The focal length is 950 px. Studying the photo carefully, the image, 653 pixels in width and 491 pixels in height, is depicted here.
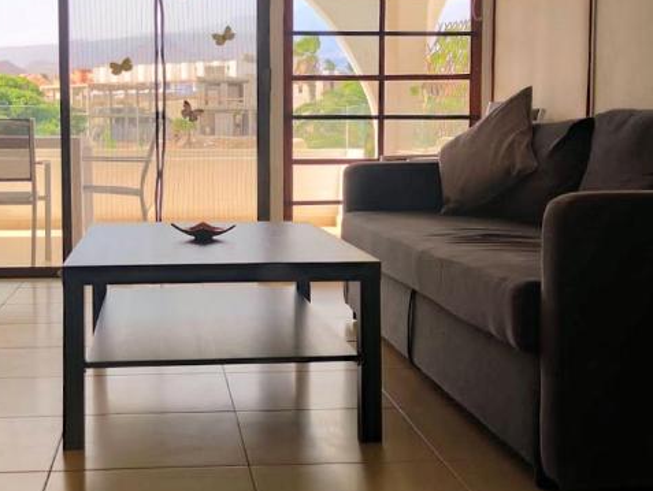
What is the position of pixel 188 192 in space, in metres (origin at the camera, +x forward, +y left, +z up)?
(5.43, 0.80, 0.31)

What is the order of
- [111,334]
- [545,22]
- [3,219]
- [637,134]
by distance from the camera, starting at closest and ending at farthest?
1. [111,334]
2. [637,134]
3. [545,22]
4. [3,219]

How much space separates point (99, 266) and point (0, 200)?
3504mm

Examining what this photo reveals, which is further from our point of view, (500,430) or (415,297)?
(415,297)

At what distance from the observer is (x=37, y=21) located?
19.6 ft

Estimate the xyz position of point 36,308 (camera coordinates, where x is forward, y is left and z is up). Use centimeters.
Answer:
(423, 132, -29)

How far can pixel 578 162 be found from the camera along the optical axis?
360cm

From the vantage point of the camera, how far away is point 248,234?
10.1ft

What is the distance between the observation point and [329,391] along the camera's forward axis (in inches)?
115

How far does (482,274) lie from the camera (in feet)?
7.62

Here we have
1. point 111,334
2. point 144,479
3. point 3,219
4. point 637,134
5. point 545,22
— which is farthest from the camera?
point 3,219

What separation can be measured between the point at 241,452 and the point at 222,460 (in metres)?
0.08

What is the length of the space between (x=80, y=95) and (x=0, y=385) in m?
2.68

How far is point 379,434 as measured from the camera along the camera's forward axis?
8.06 ft

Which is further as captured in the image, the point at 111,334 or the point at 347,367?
the point at 347,367

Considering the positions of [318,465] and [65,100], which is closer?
[318,465]

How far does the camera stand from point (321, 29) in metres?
5.44

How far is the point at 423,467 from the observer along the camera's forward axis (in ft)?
7.47

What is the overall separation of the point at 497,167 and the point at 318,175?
76.6 inches

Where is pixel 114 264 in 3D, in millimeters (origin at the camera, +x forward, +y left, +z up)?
(2284, 519, -46)

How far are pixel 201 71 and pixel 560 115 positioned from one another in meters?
2.03

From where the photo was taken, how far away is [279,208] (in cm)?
548

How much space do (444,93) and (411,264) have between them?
2809 mm
